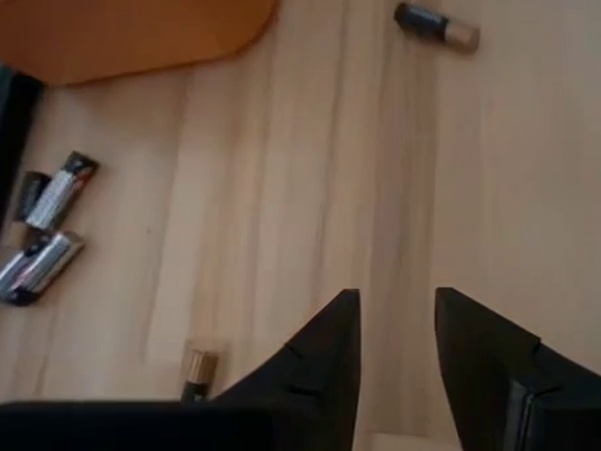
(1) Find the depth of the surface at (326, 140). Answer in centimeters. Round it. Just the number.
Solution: 21
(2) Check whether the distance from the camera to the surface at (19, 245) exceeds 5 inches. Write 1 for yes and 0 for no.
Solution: 1
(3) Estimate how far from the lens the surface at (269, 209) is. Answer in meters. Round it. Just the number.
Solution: 0.21
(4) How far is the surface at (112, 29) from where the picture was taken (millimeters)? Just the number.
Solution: 231
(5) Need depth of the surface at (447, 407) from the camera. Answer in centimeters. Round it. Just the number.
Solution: 16
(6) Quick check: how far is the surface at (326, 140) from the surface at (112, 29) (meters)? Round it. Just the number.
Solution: 0.12
